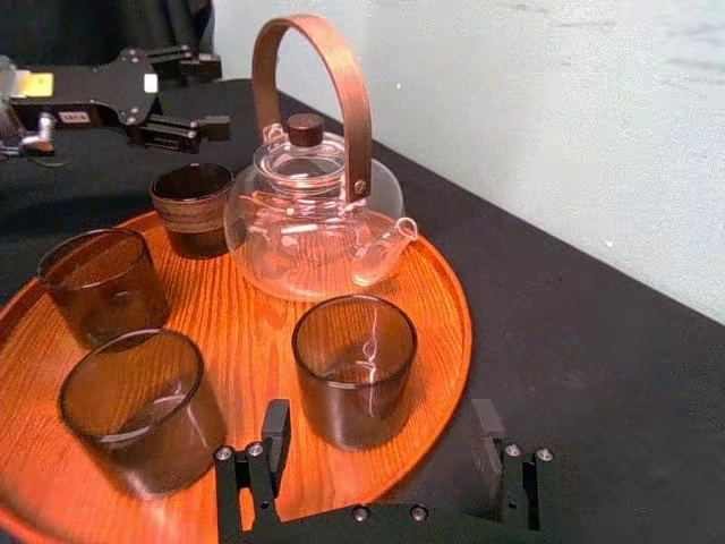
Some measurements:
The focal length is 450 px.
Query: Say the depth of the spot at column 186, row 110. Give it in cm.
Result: Looks like 68.9 cm.
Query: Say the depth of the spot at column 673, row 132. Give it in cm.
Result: Looks like 31.1 cm.
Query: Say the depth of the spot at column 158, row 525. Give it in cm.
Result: Looks like 21.5 cm.
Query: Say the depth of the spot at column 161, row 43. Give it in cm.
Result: Looks like 87.9 cm.
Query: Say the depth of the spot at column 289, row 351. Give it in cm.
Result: Looks like 30.2 cm.
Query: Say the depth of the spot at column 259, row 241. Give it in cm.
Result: Looks like 31.5 cm.
